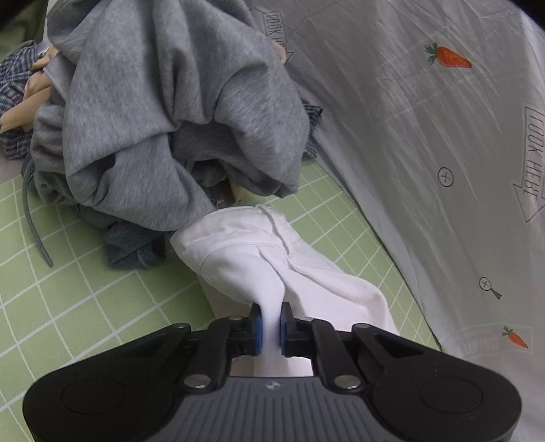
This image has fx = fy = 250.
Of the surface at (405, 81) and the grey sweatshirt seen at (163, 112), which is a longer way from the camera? The surface at (405, 81).
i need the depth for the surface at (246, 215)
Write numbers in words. Seventeen centimetres.
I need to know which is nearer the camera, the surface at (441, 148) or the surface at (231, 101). The surface at (231, 101).
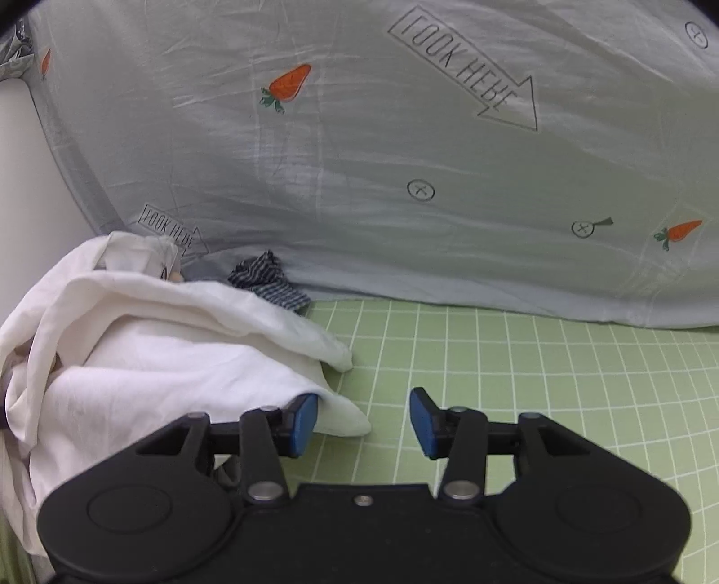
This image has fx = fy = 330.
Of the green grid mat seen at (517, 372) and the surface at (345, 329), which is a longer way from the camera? The surface at (345, 329).
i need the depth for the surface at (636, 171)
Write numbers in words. Twenty-three centimetres.
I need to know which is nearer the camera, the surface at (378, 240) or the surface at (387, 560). The surface at (387, 560).
